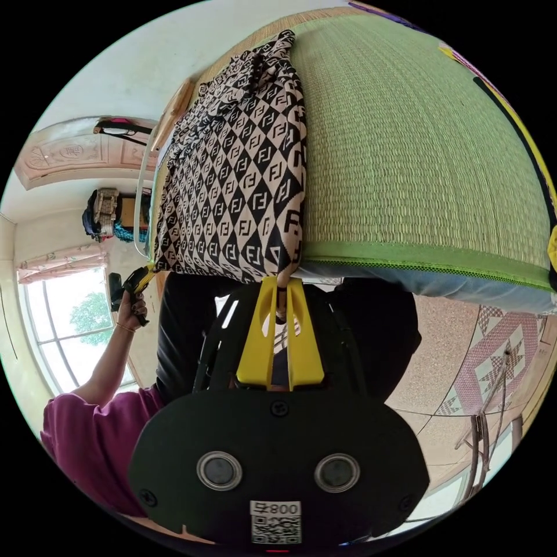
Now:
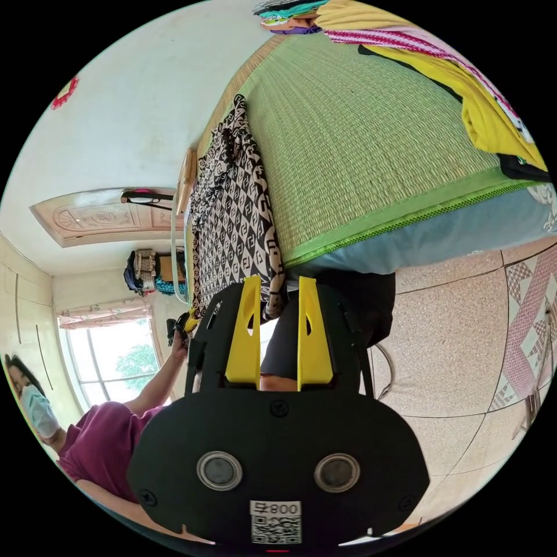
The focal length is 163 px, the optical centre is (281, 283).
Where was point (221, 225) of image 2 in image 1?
[211, 165]
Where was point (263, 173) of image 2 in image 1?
[304, 117]
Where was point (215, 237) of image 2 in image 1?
[199, 178]
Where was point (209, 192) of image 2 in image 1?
[205, 121]
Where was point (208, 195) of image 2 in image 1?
[202, 125]
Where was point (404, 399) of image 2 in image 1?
hidden
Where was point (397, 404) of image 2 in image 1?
hidden
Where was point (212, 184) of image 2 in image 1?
[213, 112]
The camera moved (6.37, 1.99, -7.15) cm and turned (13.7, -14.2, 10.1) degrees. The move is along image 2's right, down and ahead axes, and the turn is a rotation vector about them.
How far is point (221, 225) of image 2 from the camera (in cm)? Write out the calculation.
Match in image 1: (211, 165)
Lens distortion: too large to triangulate
Estimated depth ≈ 41.7 cm
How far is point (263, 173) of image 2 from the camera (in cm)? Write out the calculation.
Match in image 1: (304, 117)
Lens distortion: too large to triangulate
Estimated depth ≈ 24.8 cm
